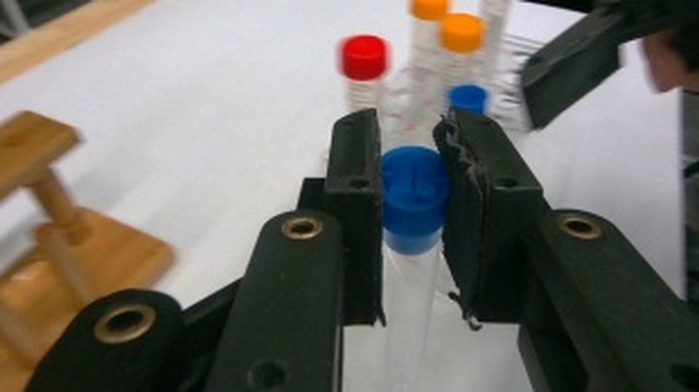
Taking x to grow rightward, would the offset dx = x_centre - x_object for the orange cap at column 463, row 28 be positive or negative?
negative

For a time-of-flight sensor at the lens, would the blue cap at column 413, row 167 or the orange cap at column 463, row 28 return its echo earlier? Answer the orange cap at column 463, row 28 or the blue cap at column 413, row 167.
the blue cap

Consider two claims. First: the orange cap at column 463, row 28 is farther from the lens than the blue cap at column 413, row 167. Second: the blue cap at column 413, row 167 is farther from the lens than the orange cap at column 463, row 28. Which one is wrong, the first claim or the second claim?
the second claim

